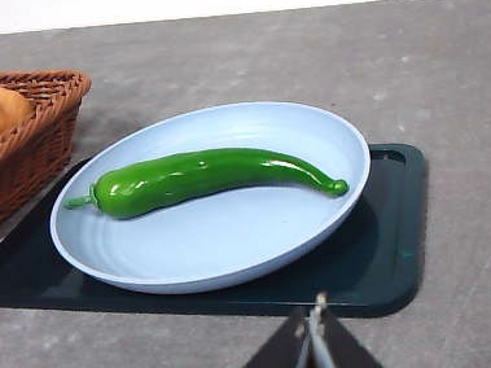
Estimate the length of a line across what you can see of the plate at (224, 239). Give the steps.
True size ~ 18.7 cm
Edges: (58, 249), (367, 147)
Size in the image = sqrt((367 - 58)**2 + (249 - 147)**2) = 325 px
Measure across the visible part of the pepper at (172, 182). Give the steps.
True size ~ 14.1 cm
Edges: (90, 191), (315, 168)
Size in the image = sqrt((315 - 90)**2 + (191 - 168)**2) = 226 px
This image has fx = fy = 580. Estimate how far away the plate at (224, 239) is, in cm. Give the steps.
Distance = focal length * true size / size in the image = 580 * 18.7 / 325 = 33.4 cm
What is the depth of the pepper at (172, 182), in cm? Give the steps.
Distance = focal length * true size / size in the image = 580 * 14.1 / 226 = 36.2 cm
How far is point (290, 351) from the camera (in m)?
0.105
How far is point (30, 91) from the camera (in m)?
0.464
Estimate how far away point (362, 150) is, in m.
0.350
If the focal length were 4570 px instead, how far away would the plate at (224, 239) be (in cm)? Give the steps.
Distance = focal length * true size / size in the image = 4570 * 18.7 / 325 = 263.0 cm
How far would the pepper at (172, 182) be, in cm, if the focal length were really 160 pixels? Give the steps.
Distance = focal length * true size / size in the image = 160 * 14.1 / 226 = 10.0 cm
